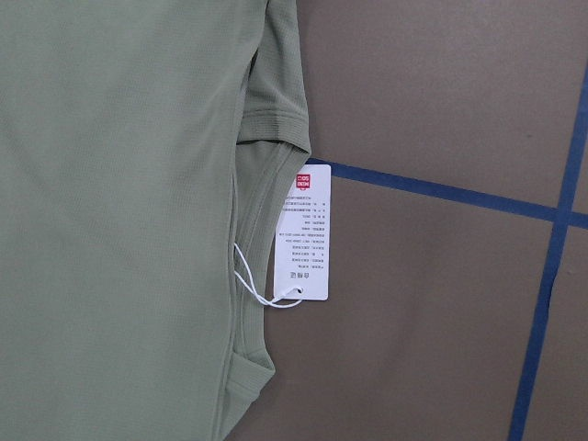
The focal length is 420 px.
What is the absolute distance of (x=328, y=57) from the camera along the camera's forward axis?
32.0 cm

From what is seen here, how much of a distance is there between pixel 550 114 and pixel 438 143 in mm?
82

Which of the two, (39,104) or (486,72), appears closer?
(486,72)

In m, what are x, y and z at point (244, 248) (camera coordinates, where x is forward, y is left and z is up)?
(0.316, 0.037, -0.022)

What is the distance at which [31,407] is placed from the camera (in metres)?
0.322

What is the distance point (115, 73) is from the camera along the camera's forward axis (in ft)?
1.085

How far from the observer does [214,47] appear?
32.4 centimetres

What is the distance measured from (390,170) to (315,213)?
0.064 metres

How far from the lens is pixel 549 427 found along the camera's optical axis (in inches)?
11.55

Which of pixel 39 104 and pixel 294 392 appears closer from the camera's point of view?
pixel 294 392

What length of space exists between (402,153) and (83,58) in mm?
259

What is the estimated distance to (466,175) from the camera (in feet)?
1.009

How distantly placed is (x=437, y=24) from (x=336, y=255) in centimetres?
18.8

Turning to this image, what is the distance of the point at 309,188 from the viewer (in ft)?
1.034

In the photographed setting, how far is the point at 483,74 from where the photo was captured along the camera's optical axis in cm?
31.1

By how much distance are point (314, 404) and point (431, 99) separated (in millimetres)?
238

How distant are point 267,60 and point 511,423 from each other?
1.031 feet

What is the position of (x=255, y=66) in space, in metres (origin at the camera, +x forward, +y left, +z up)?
(0.322, 0.030, 0.115)

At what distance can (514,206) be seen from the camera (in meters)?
0.304

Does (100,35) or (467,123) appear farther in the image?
(100,35)

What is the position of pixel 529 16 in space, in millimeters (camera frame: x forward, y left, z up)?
(310, -172, 148)
